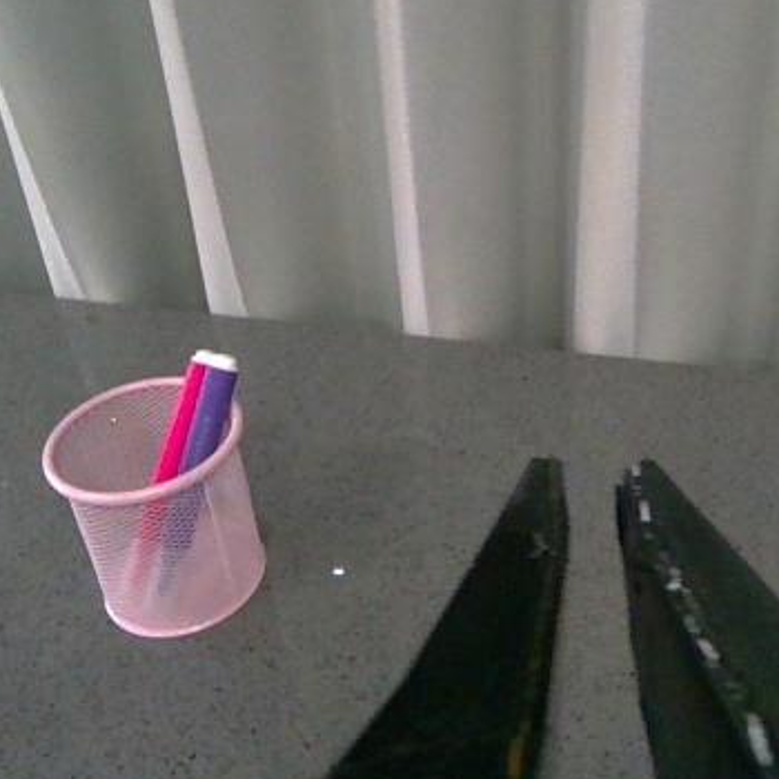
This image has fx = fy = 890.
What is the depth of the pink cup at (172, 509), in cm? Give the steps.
Real size ≈ 12.4 cm
Edge pixels: (118, 388), (221, 617)
Size in the image = √((221 − 118)² + (617 − 388)²) = 251 px
Distance from the camera = focal length × real size ÷ size in the image = 890 × 12.4 ÷ 251 = 44.0 cm
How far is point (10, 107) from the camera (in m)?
0.641
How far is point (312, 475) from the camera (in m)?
0.540
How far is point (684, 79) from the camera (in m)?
0.548
